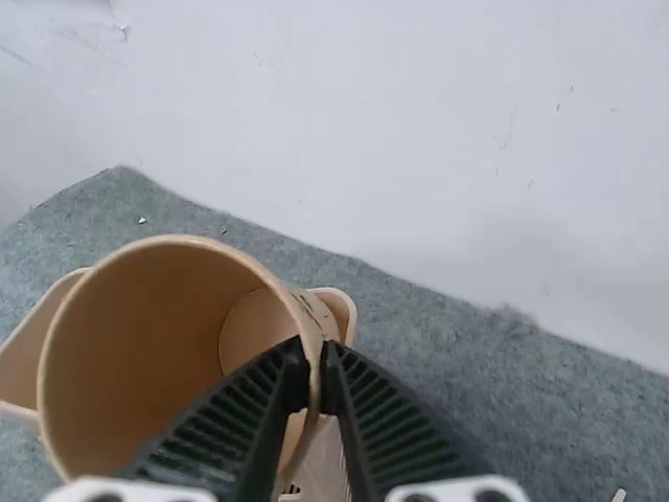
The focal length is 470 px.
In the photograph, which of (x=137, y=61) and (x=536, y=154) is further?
(x=137, y=61)

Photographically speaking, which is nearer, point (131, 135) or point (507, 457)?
point (507, 457)

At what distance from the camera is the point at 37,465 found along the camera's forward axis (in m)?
0.354

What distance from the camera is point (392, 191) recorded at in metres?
0.388

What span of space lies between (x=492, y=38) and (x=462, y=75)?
2.9cm

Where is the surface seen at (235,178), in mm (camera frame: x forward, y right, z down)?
(485, -96, -69)

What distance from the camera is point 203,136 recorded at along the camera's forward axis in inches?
18.56

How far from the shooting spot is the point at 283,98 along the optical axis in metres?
0.387

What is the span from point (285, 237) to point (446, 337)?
191 mm

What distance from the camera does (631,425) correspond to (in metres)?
0.304

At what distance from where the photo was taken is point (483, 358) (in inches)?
13.78

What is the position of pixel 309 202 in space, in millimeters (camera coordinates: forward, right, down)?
(449, -19, -42)

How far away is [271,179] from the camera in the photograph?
1.503ft

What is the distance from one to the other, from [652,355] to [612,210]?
110 millimetres

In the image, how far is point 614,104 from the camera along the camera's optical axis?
269mm

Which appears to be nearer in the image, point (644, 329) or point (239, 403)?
point (239, 403)

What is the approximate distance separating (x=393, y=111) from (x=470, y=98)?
57mm

